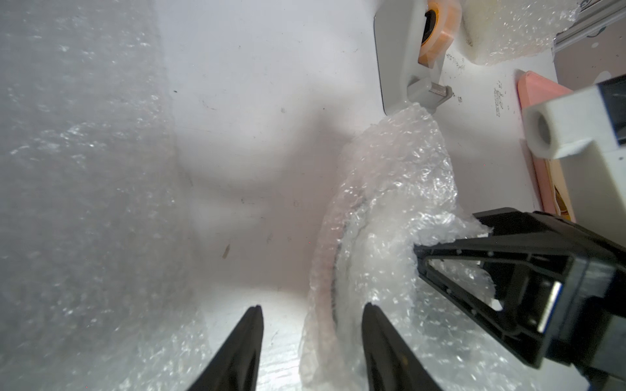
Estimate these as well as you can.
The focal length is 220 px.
Of the two candidates, the bubble wrap at (512, 29) and the tape, the one nearest the TCP is the tape.
